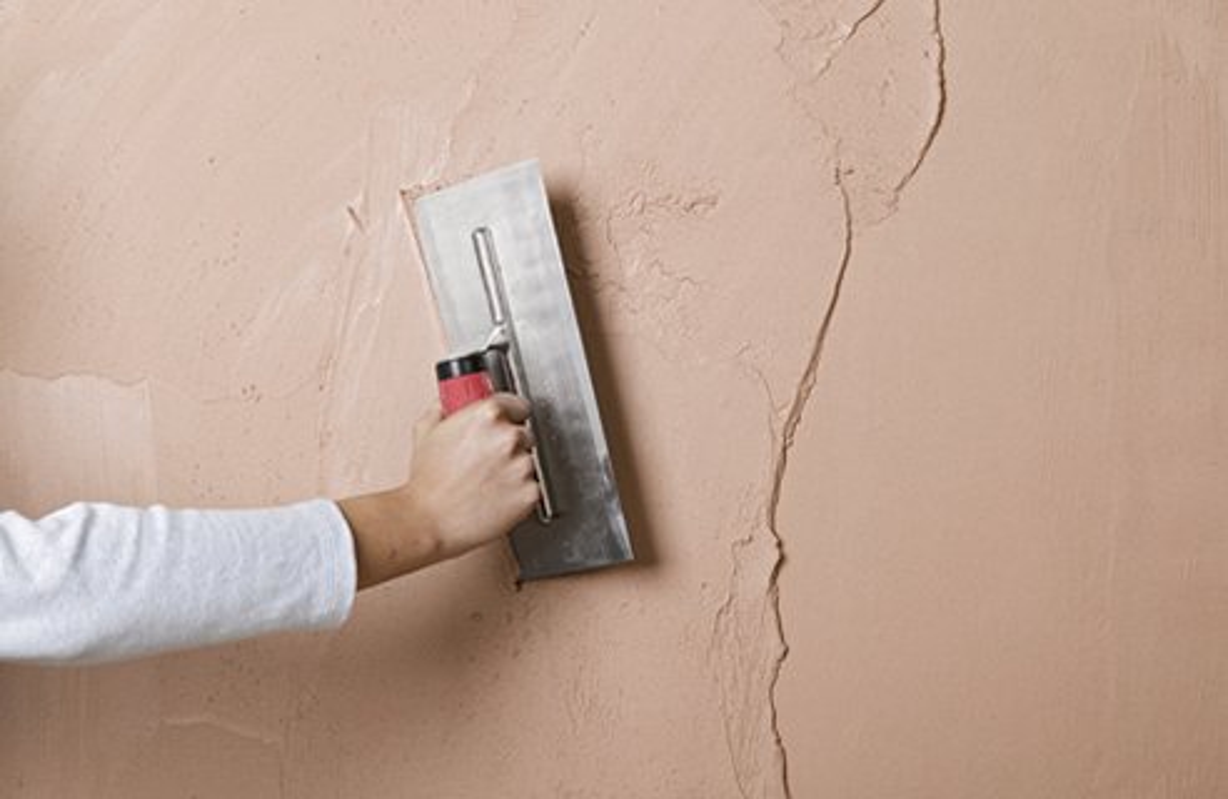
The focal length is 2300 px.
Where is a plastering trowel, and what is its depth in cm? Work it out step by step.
Location: (525, 355)
Edges: (470, 181), (590, 565)
Apparent size = √((590 - 470)² + (565 - 181)²) = 402 px
Physical size ≈ 27.1 cm
Depth = focal length × physical size / apparent size = 2300 × 27.1 / 402 = 155.0 cm
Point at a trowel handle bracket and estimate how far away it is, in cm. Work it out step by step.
Location: (510, 358)
Edges: (477, 228), (547, 523)
Apparent size = √((547 - 477)² + (523 - 228)²) = 303 px
Physical size ≈ 20.4 cm
Depth = focal length × physical size / apparent size = 2300 × 20.4 / 303 = 154.9 cm
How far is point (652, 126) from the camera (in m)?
1.53
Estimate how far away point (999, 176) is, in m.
1.44
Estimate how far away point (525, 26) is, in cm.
157.0
